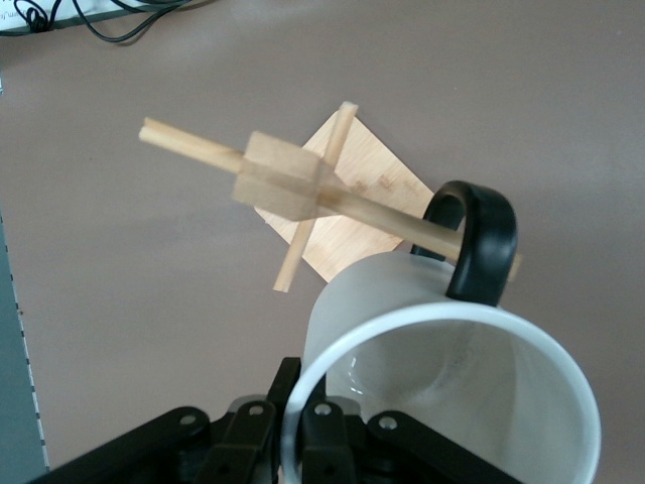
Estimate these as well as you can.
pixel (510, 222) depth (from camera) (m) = 0.109
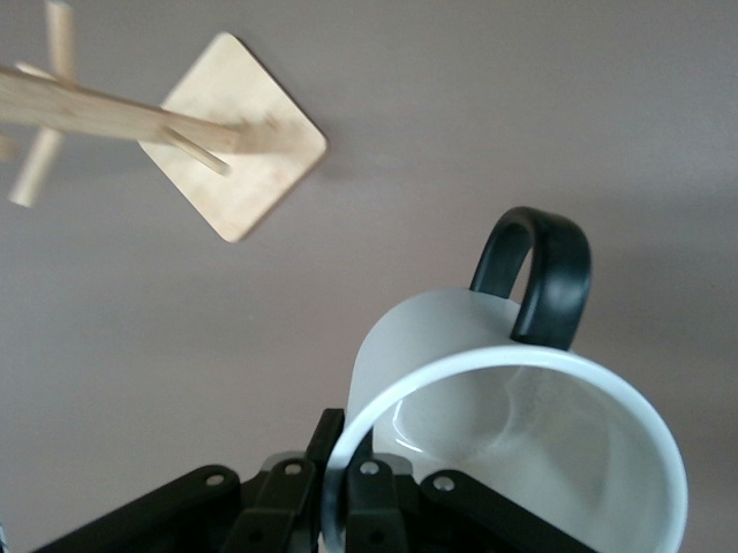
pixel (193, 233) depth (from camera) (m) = 0.515
